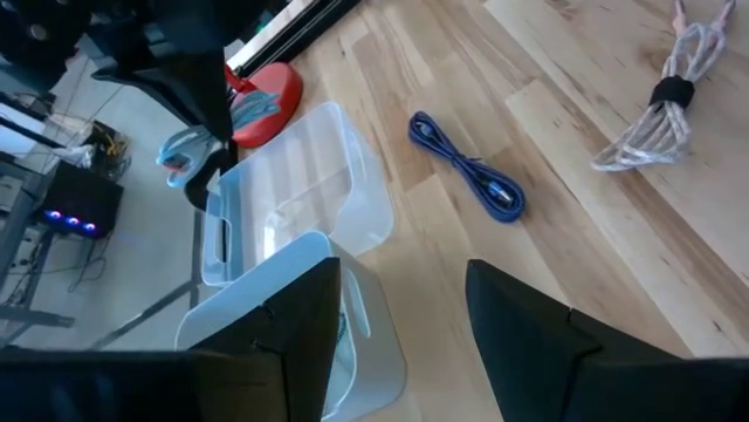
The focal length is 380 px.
- What planar move lines the claw up with the white bin @ [368, 374], no forward motion? Roughly is fine.
- The gripper is lined up with the white bin @ [368, 374] once it moves 17 millimetres left and 132 millimetres down.
- How far must I push the gripper forward so the fingertips line up with the white bin @ [368, 374]? Roughly is fine.
- The forward offset of the white bin @ [368, 374] from the gripper's fingertips along the approach axis is 106 millimetres.
